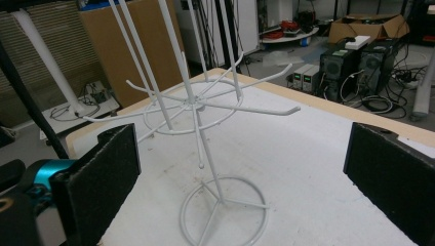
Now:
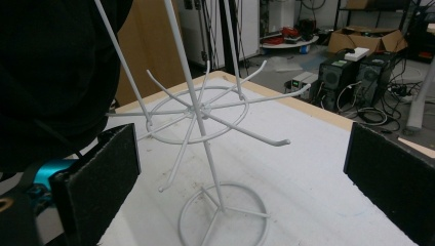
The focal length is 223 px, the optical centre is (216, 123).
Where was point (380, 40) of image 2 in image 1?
[381, 27]
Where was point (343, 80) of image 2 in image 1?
[344, 70]
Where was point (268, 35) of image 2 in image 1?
[267, 30]
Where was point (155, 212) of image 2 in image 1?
[157, 208]
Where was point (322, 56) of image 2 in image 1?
[323, 47]
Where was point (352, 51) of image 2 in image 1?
[353, 40]
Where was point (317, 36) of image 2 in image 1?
[317, 27]
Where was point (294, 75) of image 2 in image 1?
[296, 68]
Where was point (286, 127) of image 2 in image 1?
[285, 118]
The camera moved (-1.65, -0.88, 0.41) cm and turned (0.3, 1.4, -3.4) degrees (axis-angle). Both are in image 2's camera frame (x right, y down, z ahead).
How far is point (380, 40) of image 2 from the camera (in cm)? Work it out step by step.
Same point in image 1: (381, 27)
Lens distortion: small
With the camera's turn undone = (381, 27) rotated by (-0.3, -1.4, 3.4) degrees = (378, 40)
Shift in x = 378 − 380 = -2 px, too small to triangulate
Estimated depth ≈ 206.9 cm
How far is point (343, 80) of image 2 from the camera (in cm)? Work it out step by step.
Same point in image 1: (344, 70)
Lens distortion: small
With the camera's turn undone = (344, 70) rotated by (-0.3, -1.4, 3.4) degrees = (340, 79)
Shift in x = 340 − 343 = -3 px, too small to triangulate
Estimated depth ≈ 154.6 cm
